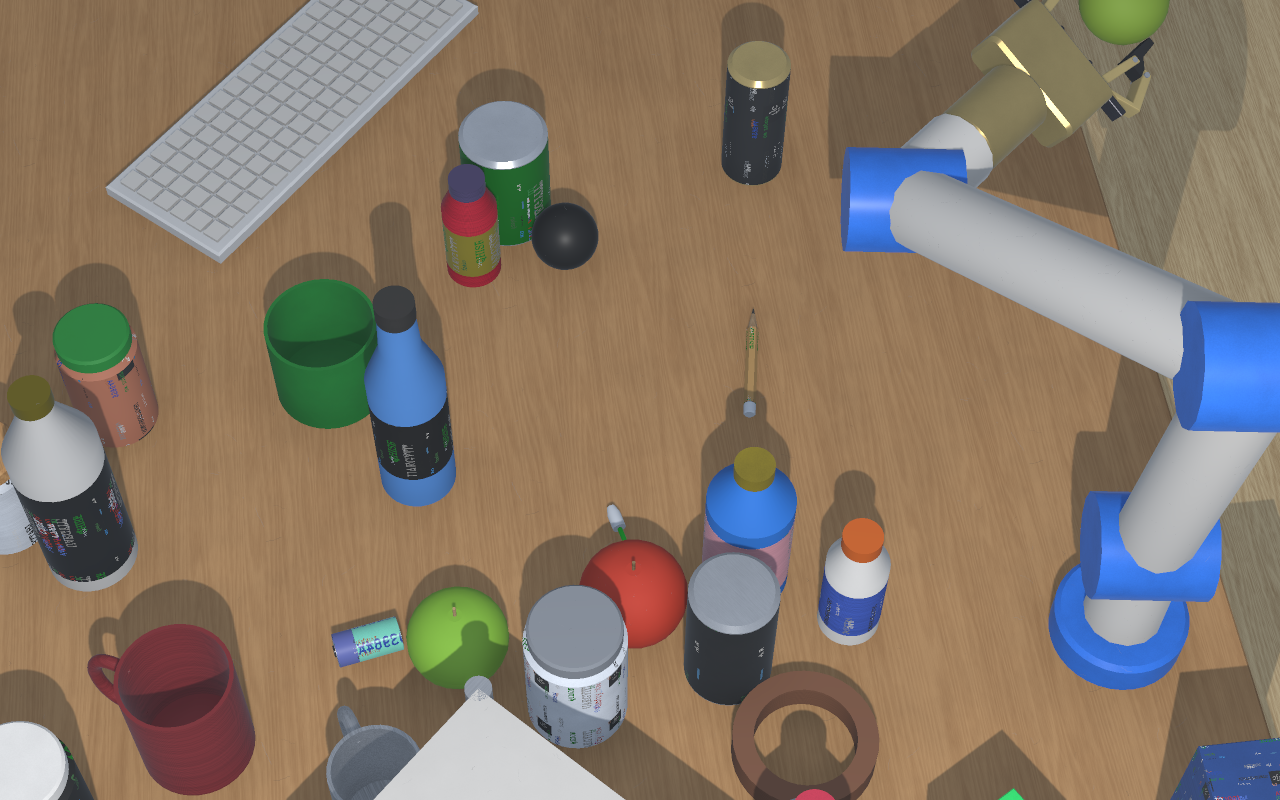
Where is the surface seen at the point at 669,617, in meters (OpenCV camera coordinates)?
(0.022, 0.161, 1.597)

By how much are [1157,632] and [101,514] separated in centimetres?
78.8

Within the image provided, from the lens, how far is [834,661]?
1636mm

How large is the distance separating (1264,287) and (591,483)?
1196 millimetres

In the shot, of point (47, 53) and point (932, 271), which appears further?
point (47, 53)

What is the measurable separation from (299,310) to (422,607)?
29.8 centimetres

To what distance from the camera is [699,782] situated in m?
1.58

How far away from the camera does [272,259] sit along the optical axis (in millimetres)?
1845

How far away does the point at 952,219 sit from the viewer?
1484mm

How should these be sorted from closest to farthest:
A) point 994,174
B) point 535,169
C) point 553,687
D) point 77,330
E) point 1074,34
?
point 553,687 → point 77,330 → point 535,169 → point 994,174 → point 1074,34

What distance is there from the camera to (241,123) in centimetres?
191.1

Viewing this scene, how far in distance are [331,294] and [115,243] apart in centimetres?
23.5

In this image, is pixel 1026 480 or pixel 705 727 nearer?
pixel 705 727

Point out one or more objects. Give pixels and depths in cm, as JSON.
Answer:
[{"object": "keyboard", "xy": [283, 116], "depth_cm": 191.2}, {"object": "mug", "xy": [321, 340], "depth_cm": 179.3}]

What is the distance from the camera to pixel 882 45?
1.99 m

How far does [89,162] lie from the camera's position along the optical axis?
1903mm

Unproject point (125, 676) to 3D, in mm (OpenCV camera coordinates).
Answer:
(-362, 195, 1522)

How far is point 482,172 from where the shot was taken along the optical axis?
175.0 centimetres
